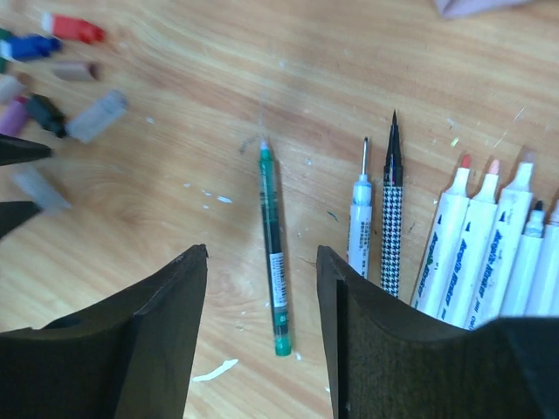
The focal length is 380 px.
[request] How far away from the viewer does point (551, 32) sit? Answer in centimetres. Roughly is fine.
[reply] Point (551, 32) sits about 17 cm away.
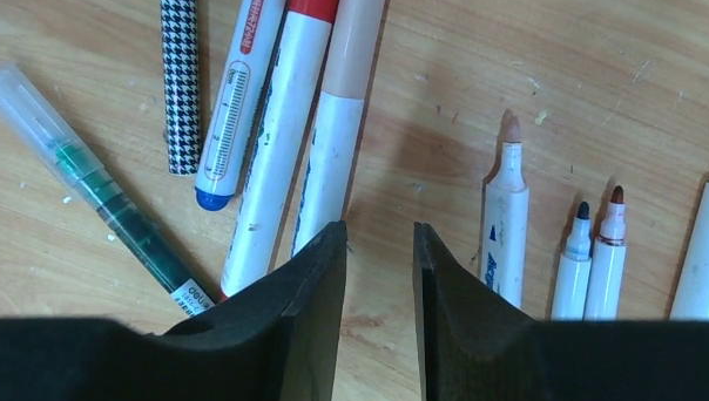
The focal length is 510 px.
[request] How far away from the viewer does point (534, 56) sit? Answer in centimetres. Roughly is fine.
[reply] Point (534, 56) sits about 14 cm away.
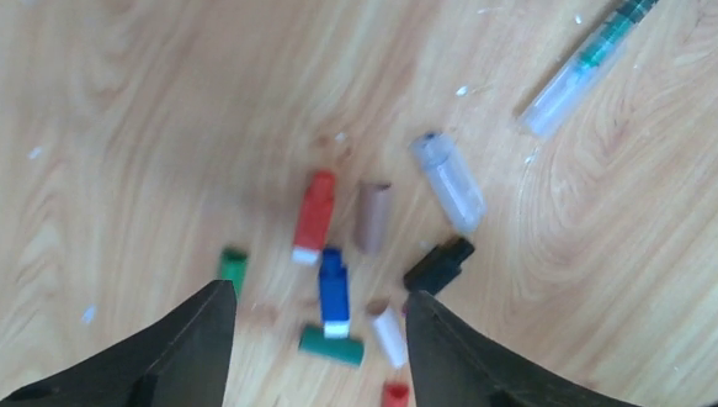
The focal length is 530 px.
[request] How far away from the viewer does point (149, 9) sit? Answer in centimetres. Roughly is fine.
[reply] Point (149, 9) sits about 20 cm away.
